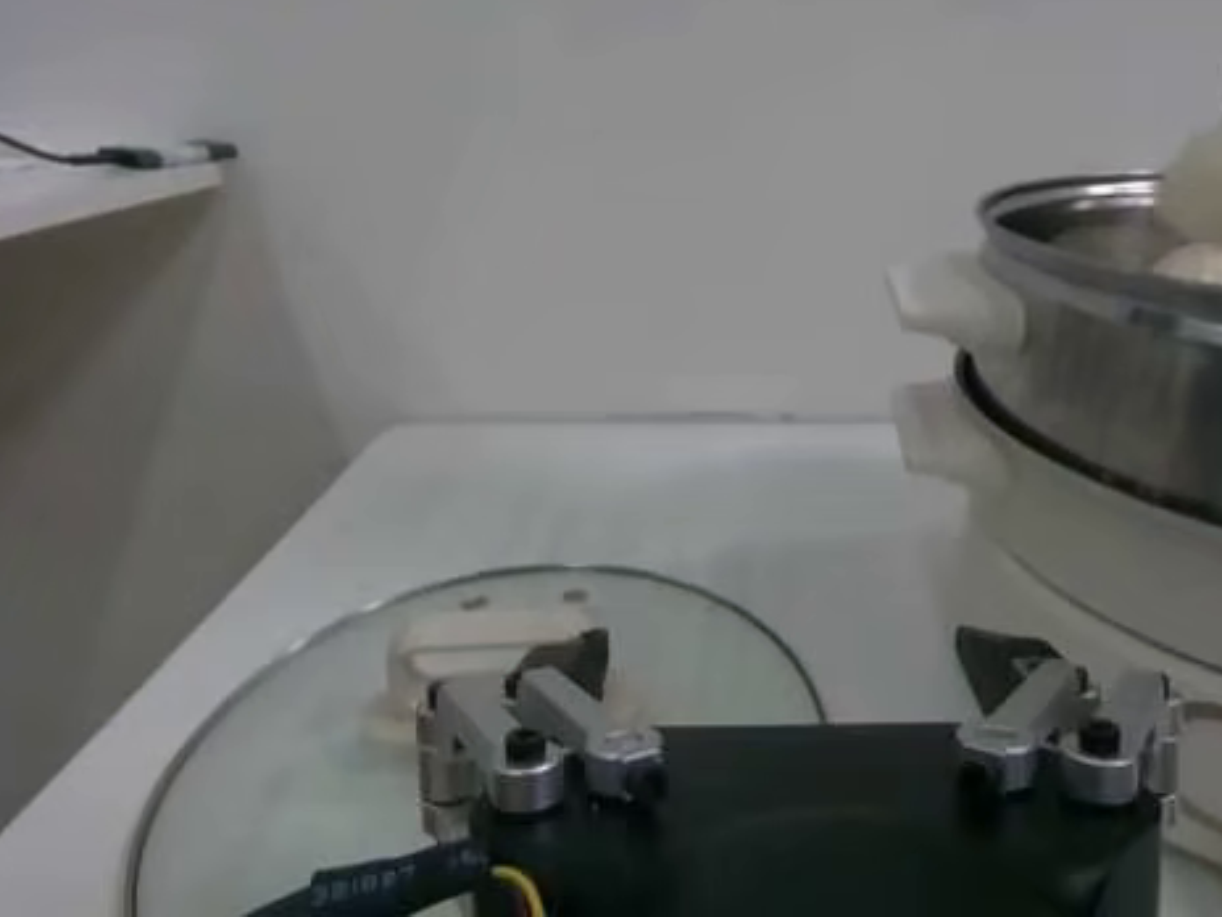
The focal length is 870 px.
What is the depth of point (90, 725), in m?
0.813
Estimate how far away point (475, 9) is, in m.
0.589
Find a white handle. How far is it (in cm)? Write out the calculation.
Location: (957, 306)
Edge pixels: (894, 303), (1020, 303)
Size in pixels = 1020 - 894 = 126 px
Actual size: about 4.7 cm
Distance from the camera = focal length * actual size / size in pixels = 870 * 4.7 / 126 = 32.5 cm
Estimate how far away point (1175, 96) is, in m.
0.599
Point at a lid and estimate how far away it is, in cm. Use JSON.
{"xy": [285, 797], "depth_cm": 35.4}
